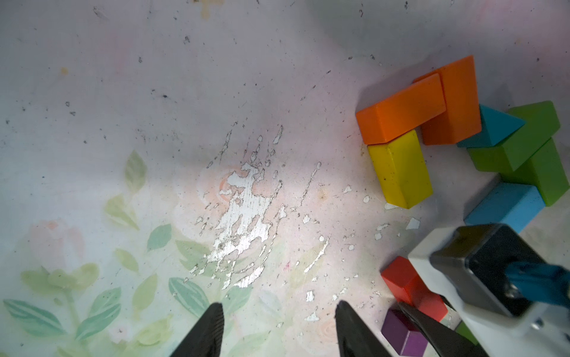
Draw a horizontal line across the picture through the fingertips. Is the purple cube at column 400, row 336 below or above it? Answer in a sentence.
The purple cube at column 400, row 336 appears below the fingertips in the picture.

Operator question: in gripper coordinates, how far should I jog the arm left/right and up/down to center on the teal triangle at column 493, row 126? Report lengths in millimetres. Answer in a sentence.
The sideways and vertical offset from the gripper's axis to the teal triangle at column 493, row 126 is 186 mm to the right and 54 mm up.

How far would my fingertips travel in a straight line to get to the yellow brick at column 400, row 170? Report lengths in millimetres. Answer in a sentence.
The distance from the fingertips to the yellow brick at column 400, row 170 is 139 mm.

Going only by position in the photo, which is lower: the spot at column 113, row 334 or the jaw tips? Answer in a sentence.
In the photo, the spot at column 113, row 334 appears lower than the jaw tips.

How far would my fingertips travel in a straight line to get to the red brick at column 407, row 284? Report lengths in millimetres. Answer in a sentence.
The distance from the fingertips to the red brick at column 407, row 284 is 157 mm.

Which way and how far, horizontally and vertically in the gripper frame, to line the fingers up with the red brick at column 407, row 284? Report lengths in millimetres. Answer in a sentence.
To line the gripper up with the red brick at column 407, row 284 in its own frame, it should move 121 mm to the right and 74 mm down.

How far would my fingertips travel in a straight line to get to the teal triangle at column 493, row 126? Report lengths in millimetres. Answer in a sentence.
The distance from the fingertips to the teal triangle at column 493, row 126 is 226 mm.

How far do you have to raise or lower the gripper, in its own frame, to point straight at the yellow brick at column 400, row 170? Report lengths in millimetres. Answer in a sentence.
The TCP, moving up or down in the end effector's frame to center on the yellow brick at column 400, row 170, needs to go 25 mm up.

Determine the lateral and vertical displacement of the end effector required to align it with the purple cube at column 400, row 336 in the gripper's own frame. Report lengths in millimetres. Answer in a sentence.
The sideways and vertical offset from the gripper's axis to the purple cube at column 400, row 336 is 124 mm to the right and 131 mm down.

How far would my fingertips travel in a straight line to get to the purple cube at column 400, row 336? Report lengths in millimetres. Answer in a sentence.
The distance from the fingertips to the purple cube at column 400, row 336 is 189 mm.

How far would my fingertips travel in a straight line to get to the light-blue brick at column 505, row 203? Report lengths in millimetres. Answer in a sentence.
The distance from the fingertips to the light-blue brick at column 505, row 203 is 254 mm.

